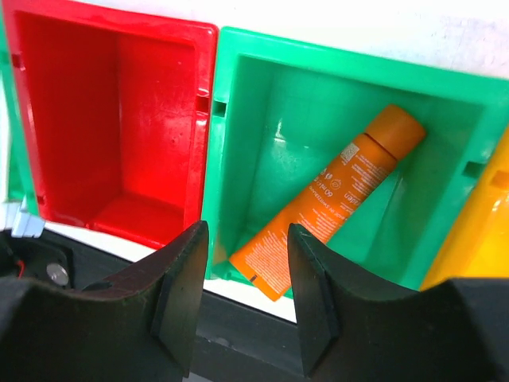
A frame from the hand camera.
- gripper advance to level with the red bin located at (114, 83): 133 mm
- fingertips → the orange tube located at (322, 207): 66 mm
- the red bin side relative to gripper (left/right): left
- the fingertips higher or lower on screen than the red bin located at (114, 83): lower
